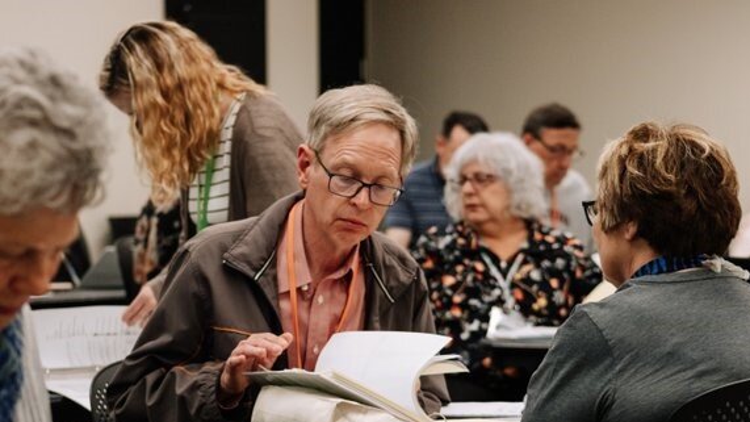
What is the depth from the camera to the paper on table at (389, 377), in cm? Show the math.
Opposite edges: (315, 364), (420, 407)
Physical span across the view ≈ 20.7 cm
Apparent span = √((420 - 315)² + (407 - 364)²) = 113 px
Focal length ≈ 1310 px
Depth = focal length × physical span / apparent span = 1310 × 20.7 / 113 = 240.0 cm
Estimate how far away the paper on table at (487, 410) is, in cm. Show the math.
Opposite edges: (440, 410), (522, 410)
Physical span across the view ≈ 17.1 cm
Apparent span = 522 - 440 = 82 px
Depth = focal length × physical span / apparent span = 1310 × 17.1 / 82 = 273.2 cm
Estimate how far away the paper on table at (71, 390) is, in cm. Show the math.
Opposite edges: (44, 374), (97, 374)
Physical span across the view ≈ 12.2 cm
Apparent span = 97 - 44 = 53 px
Depth = focal length × physical span / apparent span = 1310 × 12.2 / 53 = 301.5 cm
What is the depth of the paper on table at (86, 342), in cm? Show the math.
Opposite edges: (36, 337), (141, 330)
Physical span across the view ≈ 25.6 cm
Apparent span = √((141 - 36)² + (337 - 330)²) = 105 px
Depth = focal length × physical span / apparent span = 1310 × 25.6 / 105 = 319.4 cm
